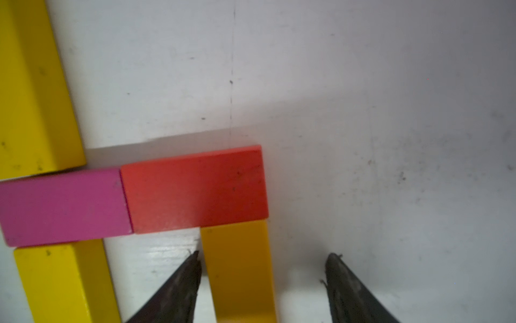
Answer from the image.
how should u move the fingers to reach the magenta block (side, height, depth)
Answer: 3.4in to the left, 1.4in up, 0.0in back
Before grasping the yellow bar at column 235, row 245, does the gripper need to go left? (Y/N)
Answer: Y
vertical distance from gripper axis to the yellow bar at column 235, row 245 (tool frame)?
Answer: 0.8in up
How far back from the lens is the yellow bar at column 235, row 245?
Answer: 3.2in
